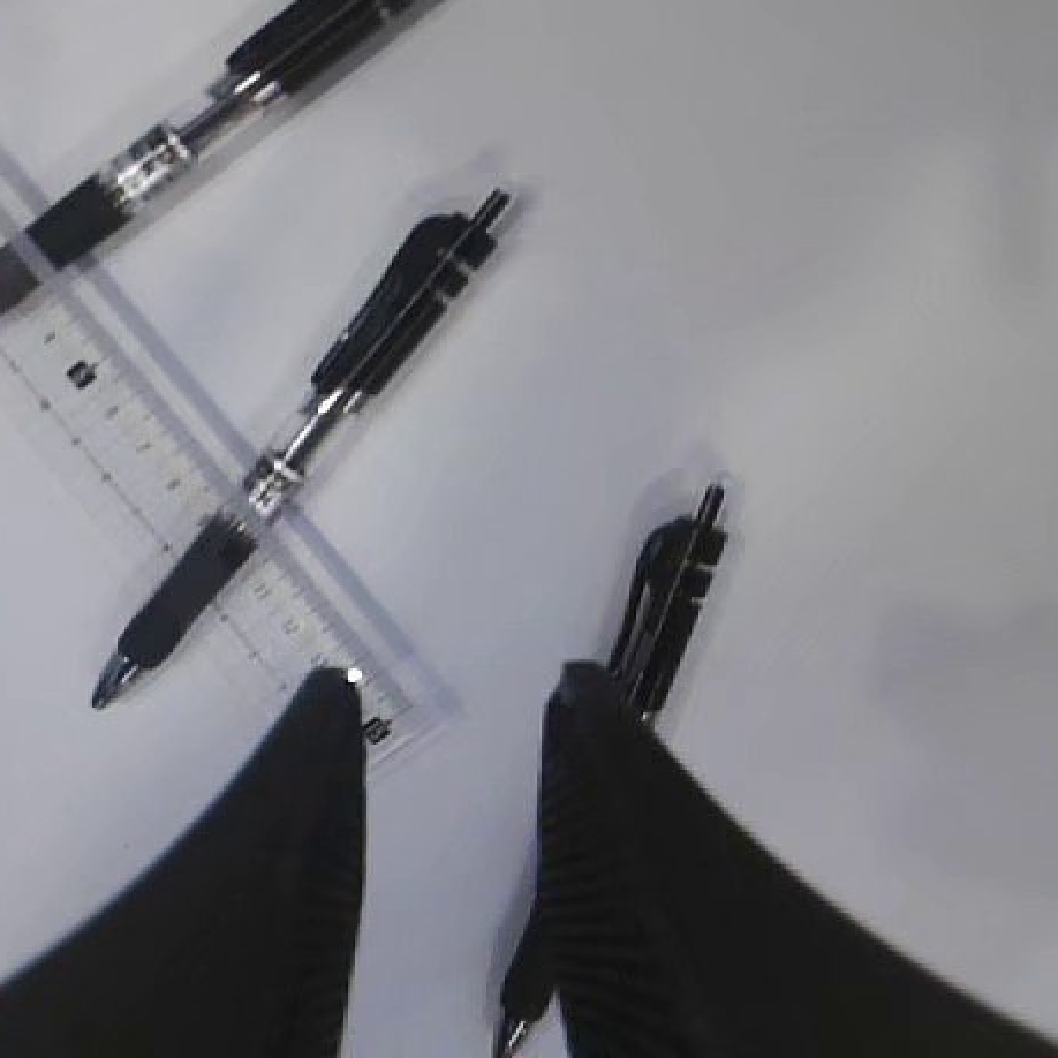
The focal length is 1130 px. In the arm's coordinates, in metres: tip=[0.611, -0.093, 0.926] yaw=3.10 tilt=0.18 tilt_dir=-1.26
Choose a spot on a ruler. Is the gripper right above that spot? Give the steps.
Ruler: pixel (162, 436)
Going straight down, the gripper lands at: (468, 421)
Gap right in the picture: about -0.066 m
Gap up in the picture: about -0.003 m
Picture right, in the arm's axes = (cos(yaw), sin(yaw)) = (cos(3.10), sin(3.10)) = (-0.999, 0.042)
Picture up, in the arm's axes = (-sin(yaw), cos(yaw)) = (-0.042, -0.999)
Move = gap right * picture right + gap up * picture up = -0.066 * (-0.999, 0.042) + (-0.003) * (-0.042, -0.999) = (0.066, 0.000) m
New position = tip + move = (0.611, -0.093) + (0.066, 0.000) = (0.677, -0.093) m
Length of the move = sqrt(0.066^2 + 0.000^2) = 0.066 m
Lined up (within 0.02 m)? 0.066 >= 0.02, so no
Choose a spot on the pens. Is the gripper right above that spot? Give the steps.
Pens: pixel (383, 344)
Going straight down, the gripper lands at: (468, 421)
Gap right in the picture: about -0.018 m
Gap up in the picture: about 0.017 m
Picture right, in the arm's axes = (cos(yaw), sin(yaw)) = (cos(3.10), sin(3.10)) = (-0.999, 0.042)
Picture up, in the arm's axes = (-sin(yaw), cos(yaw)) = (-0.042, -0.999)
Move = gap right * picture right + gap up * picture up = -0.018 * (-0.999, 0.042) + 0.017 * (-0.042, -0.999) = (0.017, -0.018) m
New position = tip + move = (0.611, -0.093) + (0.017, -0.018) = (0.628, -0.111) m
Length of the move = sqrt(0.017^2 + (-0.018)^2) = 0.025 m
Lined up (within 0.02 m)? 0.025 >= 0.02, so no
